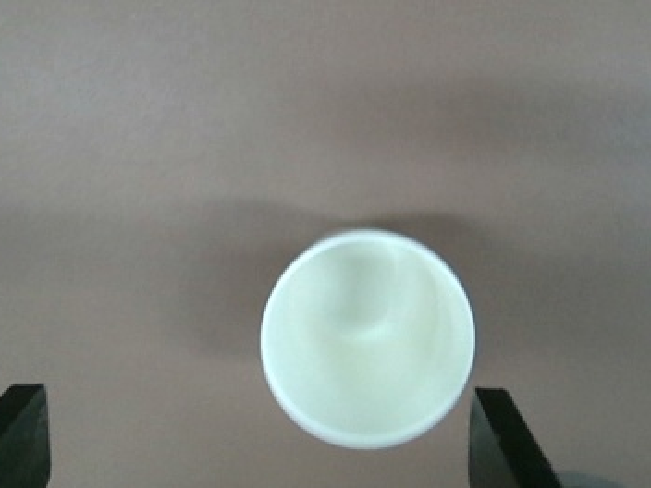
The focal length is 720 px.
How much further along its pointing direction must the tool tip go to reach the level of the white cup at pixel [367, 339] (metres)? Round it. about 0.17 m
In the left-right direction, how far is the white cup at pixel [367, 339] from the fingers (metres)? Round it. 0.04 m right
